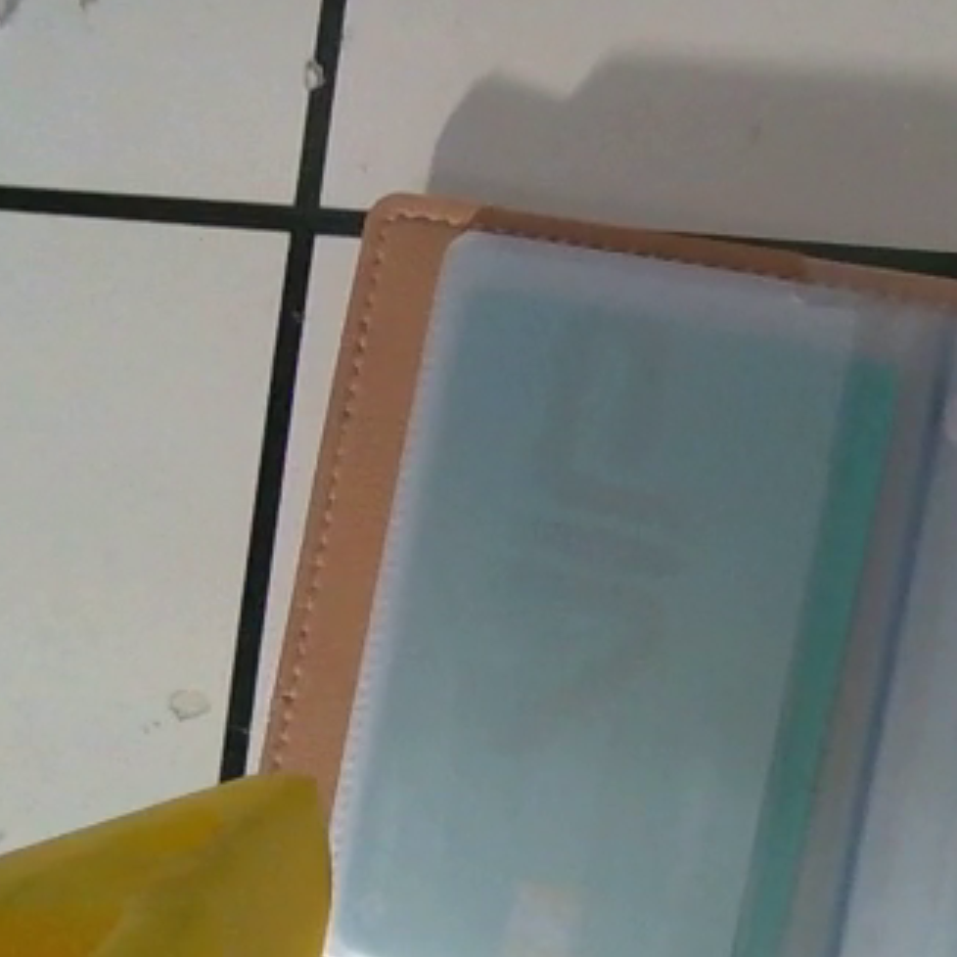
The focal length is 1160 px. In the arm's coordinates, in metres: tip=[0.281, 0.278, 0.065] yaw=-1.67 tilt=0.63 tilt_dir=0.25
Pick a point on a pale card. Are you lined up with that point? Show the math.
Pale card: pixel (579, 629)
Where the gripper would land, going straight down: (738, 745)
Offset right in the picture ~ -0.018 m
Offset up in the picture ~ 0.013 m
Picture right, in the arm's axes = (cos(yaw), sin(yaw)) = (cos(-1.67), sin(-1.67)) = (-0.099, -0.995)
Picture up, in the arm's axes = (-sin(yaw), cos(yaw)) = (0.995, -0.099)
Move = offset right * picture right + offset up * picture up = -0.018 * (-0.099, -0.995) + 0.013 * (0.995, -0.099) = (0.015, 0.017) m
New position = tip + move = (0.281, 0.278) + (0.015, 0.017) = (0.296, 0.295) m
Length of the move = sqrt(0.015**2 + 0.017**2) = 0.023 m
Lined up (within 0.02 m)? 0.023 >= 0.02, so no
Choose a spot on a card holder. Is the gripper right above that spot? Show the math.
Card holder: pixel (336, 541)
Where the gripper would land, going straight down: (738, 745)
Offset right in the picture ~ -0.053 m
Offset up in the picture ~ 0.025 m
Picture right, in the arm's axes = (cos(yaw), sin(yaw)) = (cos(-1.67), sin(-1.67)) = (-0.099, -0.995)
Picture up, in the arm's axes = (-sin(yaw), cos(yaw)) = (0.995, -0.099)
Move = offset right * picture right + offset up * picture up = -0.053 * (-0.099, -0.995) + 0.025 * (0.995, -0.099) = (0.030, 0.050) m
New position = tip + move = (0.281, 0.278) + (0.030, 0.050) = (0.311, 0.328) m
Length of the move = sqrt(0.030**2 + 0.050**2) = 0.058 m
Lined up (within 0.02 m)? 0.058 >= 0.02, so no
